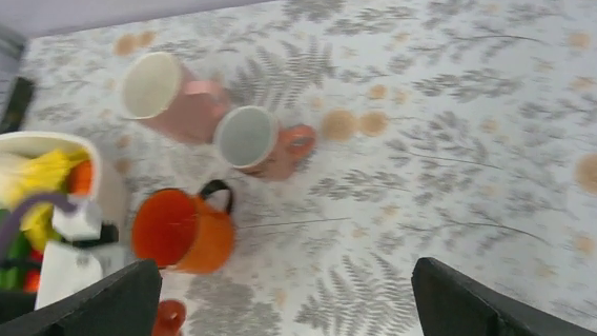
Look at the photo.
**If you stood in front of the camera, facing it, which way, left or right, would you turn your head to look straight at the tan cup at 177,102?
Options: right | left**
right

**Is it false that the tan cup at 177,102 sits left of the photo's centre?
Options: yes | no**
no

